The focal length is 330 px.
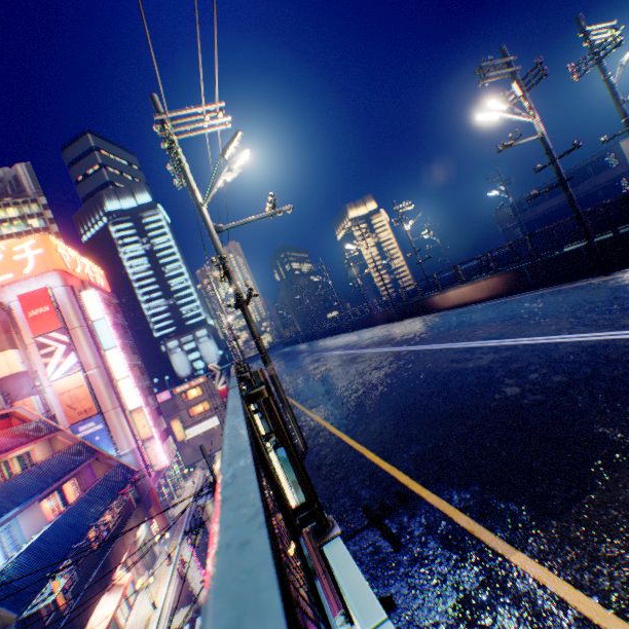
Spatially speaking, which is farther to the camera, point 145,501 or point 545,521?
point 145,501

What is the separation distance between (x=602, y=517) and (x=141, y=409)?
39595 millimetres

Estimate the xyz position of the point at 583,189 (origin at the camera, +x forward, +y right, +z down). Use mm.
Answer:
(36051, 29748, -13770)

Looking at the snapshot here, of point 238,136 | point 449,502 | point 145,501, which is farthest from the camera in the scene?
point 145,501

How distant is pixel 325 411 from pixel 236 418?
33.3 ft

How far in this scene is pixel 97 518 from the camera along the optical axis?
68.8 ft

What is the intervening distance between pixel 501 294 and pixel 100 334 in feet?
124

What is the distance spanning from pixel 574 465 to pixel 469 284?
694 inches

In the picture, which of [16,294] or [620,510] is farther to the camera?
[16,294]

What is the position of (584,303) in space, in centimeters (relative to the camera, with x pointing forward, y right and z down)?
(1023, 847, -33)

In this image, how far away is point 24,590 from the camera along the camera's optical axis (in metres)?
14.2

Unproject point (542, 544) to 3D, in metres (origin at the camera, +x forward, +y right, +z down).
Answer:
(3.13, 2.18, 2.20)

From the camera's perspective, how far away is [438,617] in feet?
9.47

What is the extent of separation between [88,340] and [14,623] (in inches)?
1009

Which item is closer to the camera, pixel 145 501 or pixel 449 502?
pixel 449 502

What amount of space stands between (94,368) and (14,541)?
1731cm

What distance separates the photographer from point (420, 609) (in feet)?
9.89

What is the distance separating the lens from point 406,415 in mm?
7589

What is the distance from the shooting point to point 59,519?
62.5ft

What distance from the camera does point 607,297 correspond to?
980cm

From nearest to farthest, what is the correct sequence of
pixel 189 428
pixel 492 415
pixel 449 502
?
pixel 449 502, pixel 492 415, pixel 189 428

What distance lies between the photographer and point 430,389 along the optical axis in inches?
341

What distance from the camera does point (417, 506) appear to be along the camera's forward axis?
441 cm
